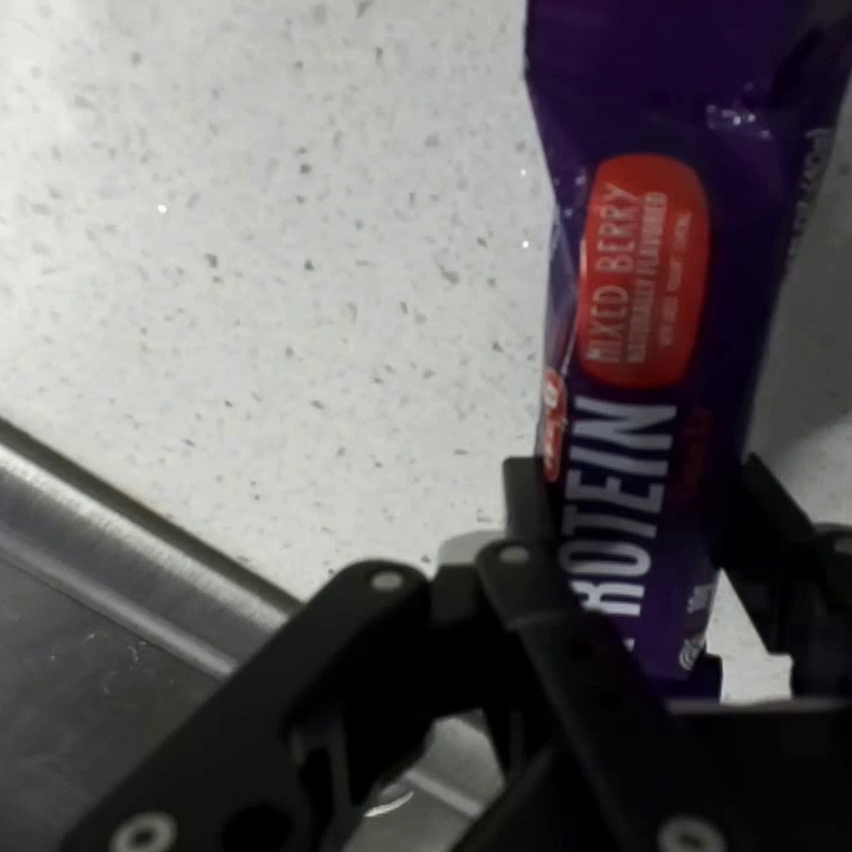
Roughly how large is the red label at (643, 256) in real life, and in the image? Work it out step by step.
True span ≈ 3.5 cm
Edges: (638, 388), (648, 155)
Apparent span = √((648 - 638)² + (388 - 155)²) = 233 px
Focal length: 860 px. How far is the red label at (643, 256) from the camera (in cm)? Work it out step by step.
Distance from the camera = focal length × true span / apparent span = 860 × 3.5 / 233 = 12.9 cm
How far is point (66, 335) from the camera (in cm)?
20.3
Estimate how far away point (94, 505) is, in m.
0.229
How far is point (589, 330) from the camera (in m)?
0.130
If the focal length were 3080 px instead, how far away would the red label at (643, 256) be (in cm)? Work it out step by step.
Distance from the camera = focal length × true span / apparent span = 3080 × 3.5 / 233 = 46.3 cm
